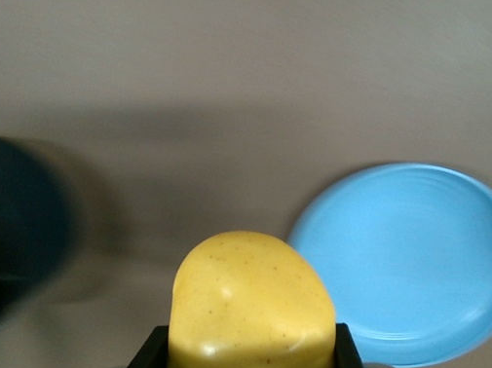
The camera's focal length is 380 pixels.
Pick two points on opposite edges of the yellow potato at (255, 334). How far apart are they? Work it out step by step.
Physical size ≈ 6.2 cm
Endpoints: (170, 331), (334, 337)
Size in the image = √((334 - 170)² + (337 - 331)²) = 164 px
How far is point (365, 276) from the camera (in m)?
0.343
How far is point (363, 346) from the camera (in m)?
0.364
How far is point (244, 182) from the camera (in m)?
0.339
